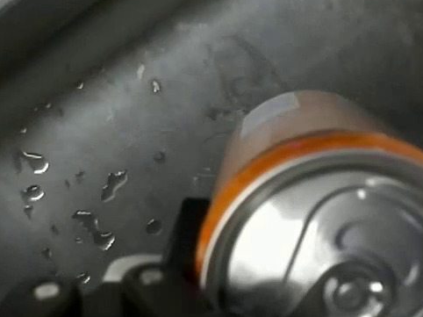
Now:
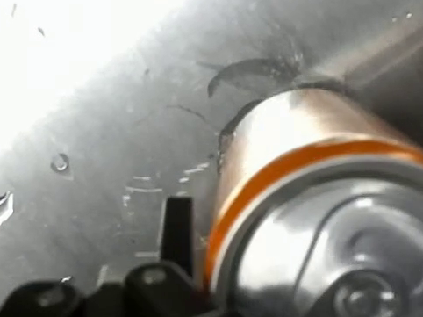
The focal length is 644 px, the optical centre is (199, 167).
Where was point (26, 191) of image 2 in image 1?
[136, 170]
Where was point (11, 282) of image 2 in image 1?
[124, 219]
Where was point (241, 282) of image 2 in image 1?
moved
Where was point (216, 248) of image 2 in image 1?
moved
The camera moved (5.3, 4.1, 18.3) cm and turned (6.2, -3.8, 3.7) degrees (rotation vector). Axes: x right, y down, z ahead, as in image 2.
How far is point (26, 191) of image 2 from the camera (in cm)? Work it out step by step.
Match in image 1: (136, 170)
Lens distortion: small
Corrected for the turn = (136, 170) rotated by (-6.2, 3.8, -3.7) degrees = (181, 243)
Shift in x = 181 - 26 = 155 px
Pixels from centre = 181 - 199 = -18 px
Depth = (focal length × move right - pixels from centre × move ahead) / shift = (644 × 5.3 - (-18) × 18.3) / 155 = (3413.2 - (-329.4)) / 155 = 3742.6 / 155 = 24.1 cm
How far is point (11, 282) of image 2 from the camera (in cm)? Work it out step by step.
Match in image 1: (124, 219)
Lens distortion: small
Corrected for the turn = (124, 219) rotated by (-6.2, 3.8, -3.7) degrees = (172, 293)
Shift in x = 172 - 11 = 161 px
Pixels from centre = 172 - 199 = -27 px
Depth = (focal length × move right - pixels from centre × move ahead) / shift = (644 × 5.3 - (-27) × 18.3) / 161 = (3413.2 - (-494.1)) / 161 = 3907.3 / 161 = 24.3 cm
